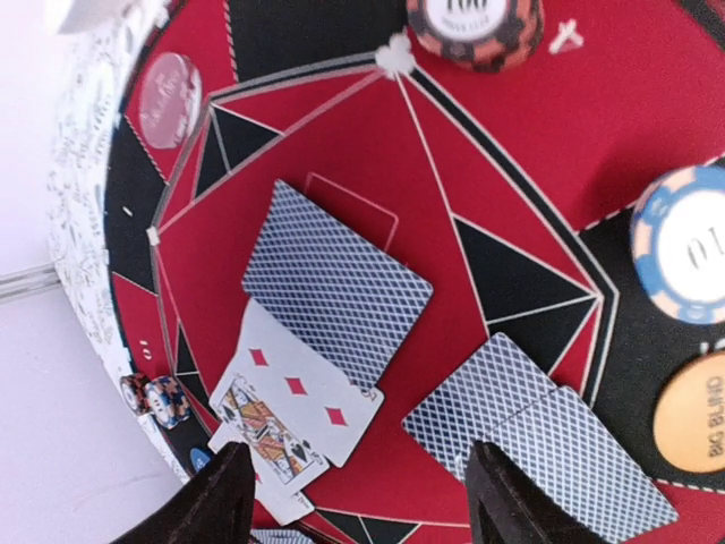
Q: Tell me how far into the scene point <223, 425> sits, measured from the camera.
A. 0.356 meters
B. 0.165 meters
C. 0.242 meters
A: C
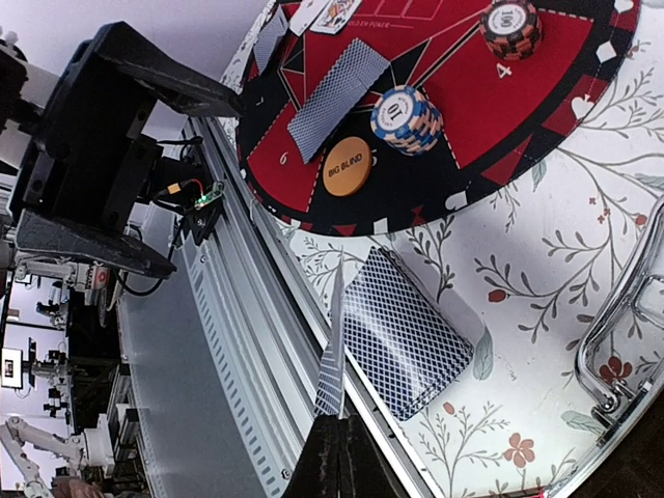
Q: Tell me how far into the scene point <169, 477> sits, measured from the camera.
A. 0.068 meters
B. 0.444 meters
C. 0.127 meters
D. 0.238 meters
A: B
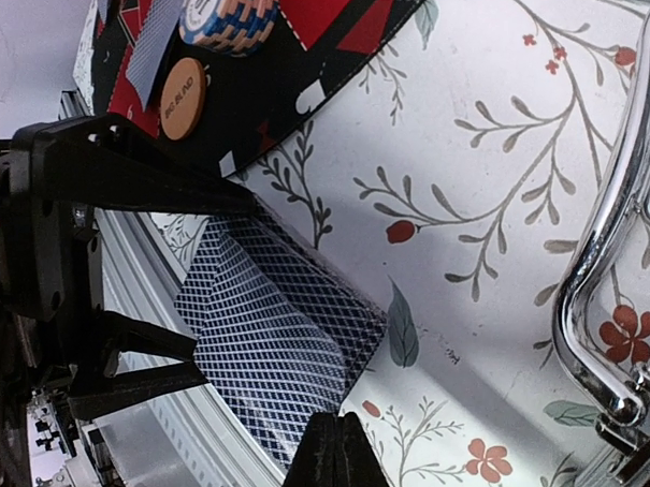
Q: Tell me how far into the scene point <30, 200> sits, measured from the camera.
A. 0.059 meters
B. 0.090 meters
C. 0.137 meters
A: B
